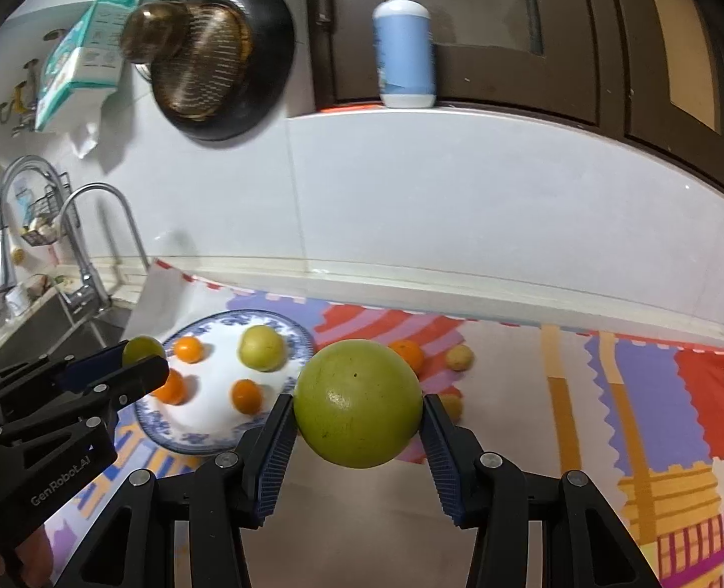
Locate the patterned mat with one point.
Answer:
[654, 399]

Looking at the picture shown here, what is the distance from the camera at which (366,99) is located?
1.101ft

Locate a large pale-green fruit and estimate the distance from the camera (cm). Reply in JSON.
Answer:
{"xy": [358, 401], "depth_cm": 9.5}

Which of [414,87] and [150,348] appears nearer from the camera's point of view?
[150,348]

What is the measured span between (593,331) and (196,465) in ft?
1.543

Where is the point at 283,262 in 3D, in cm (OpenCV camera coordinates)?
(-11.0, -4.5, 42.1)

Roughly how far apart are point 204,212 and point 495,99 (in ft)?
1.401

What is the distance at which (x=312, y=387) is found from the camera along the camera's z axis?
0.334ft

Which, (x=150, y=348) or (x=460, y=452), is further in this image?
(x=150, y=348)

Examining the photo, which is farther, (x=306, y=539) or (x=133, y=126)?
(x=133, y=126)

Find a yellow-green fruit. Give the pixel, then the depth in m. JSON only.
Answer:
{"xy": [262, 348], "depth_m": 0.297}

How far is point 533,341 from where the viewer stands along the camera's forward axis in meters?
0.323

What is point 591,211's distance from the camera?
261 mm

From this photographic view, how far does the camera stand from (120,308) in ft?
1.629

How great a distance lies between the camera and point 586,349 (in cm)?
30.5

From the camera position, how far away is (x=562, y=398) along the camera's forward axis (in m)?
0.258

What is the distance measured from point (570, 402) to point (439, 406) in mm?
253

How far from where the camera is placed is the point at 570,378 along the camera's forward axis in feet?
0.911

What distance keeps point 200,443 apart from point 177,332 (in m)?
0.191

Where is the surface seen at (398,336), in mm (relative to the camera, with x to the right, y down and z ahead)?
(43, 50, 358)
